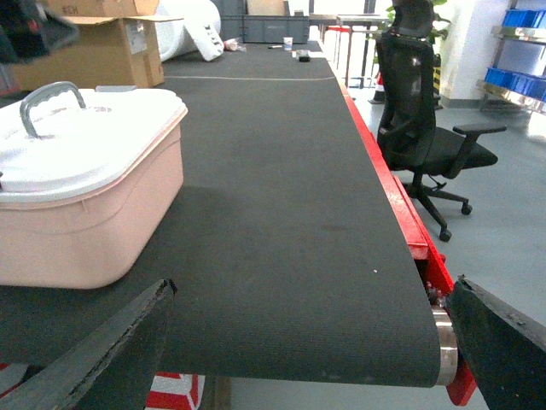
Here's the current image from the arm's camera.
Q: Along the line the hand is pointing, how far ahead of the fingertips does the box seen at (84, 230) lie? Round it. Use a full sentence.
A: The axial distance from the jaws to the box seen at (84, 230) is 20 cm.
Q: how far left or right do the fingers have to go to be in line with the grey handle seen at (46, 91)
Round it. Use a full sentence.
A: The horizontal offset in the image from the tool tip to the grey handle seen at (46, 91) is 28 cm to the left.
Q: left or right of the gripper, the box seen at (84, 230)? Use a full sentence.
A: In this image, the box seen at (84, 230) sits on the gripper's left.
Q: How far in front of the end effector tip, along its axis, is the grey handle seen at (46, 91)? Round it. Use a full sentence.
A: Along the tool axis, the grey handle seen at (46, 91) sits beyond the tool tip by 33 cm.
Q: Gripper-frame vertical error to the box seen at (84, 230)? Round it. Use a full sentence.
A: The up/down move of the end effector in its own frame that lines it up with the box seen at (84, 230) is 11 cm down.
